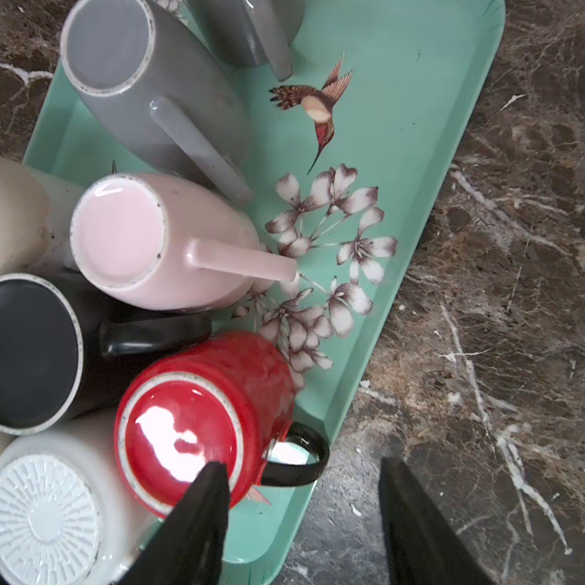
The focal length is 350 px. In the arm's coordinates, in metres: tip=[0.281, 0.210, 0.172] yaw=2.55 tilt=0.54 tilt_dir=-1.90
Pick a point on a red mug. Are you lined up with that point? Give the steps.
Red mug: pixel (207, 407)
Spot straight below the gripper: (338, 370)
Error right in the image ≈ -0.060 m
Error up in the image ≈ -0.003 m
Image right, in the arm's axes = (cos(yaw), sin(yaw)) = (cos(2.55), sin(2.55)) = (-0.830, 0.558)
Image up, in the arm's axes = (-sin(yaw), cos(yaw)) = (-0.558, -0.830)
Move = error right * image right + error up * image up = -0.060 * (-0.830, 0.558) + (-0.003) * (-0.558, -0.830) = (0.051, -0.031) m
Goal = tip + move = (0.281, 0.210) + (0.051, -0.031) = (0.332, 0.179) m
Distance to move = sqrt(0.051^2 + (-0.031)^2) = 0.060 m
Lined up (within 0.02 m)? 0.060 >= 0.02, so no
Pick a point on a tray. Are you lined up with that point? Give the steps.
Tray: pixel (412, 31)
Spot straight below the gripper: (338, 370)
Error right in the image ≈ 0.053 m
Error up in the image ≈ 0.228 m
Image right, in the arm's axes = (cos(yaw), sin(yaw)) = (cos(2.55), sin(2.55)) = (-0.830, 0.558)
Image up, in the arm's axes = (-sin(yaw), cos(yaw)) = (-0.558, -0.830)
Move = error right * image right + error up * image up = 0.053 * (-0.830, 0.558) + 0.228 * (-0.558, -0.830) = (-0.171, -0.160) m
Goal = tip + move = (0.281, 0.210) + (-0.171, -0.160) = (0.110, 0.050) m
Distance to move = sqrt((-0.171)^2 + (-0.160)^2) = 0.234 m
Lined up (within 0.02 m)? 0.234 >= 0.02, so no
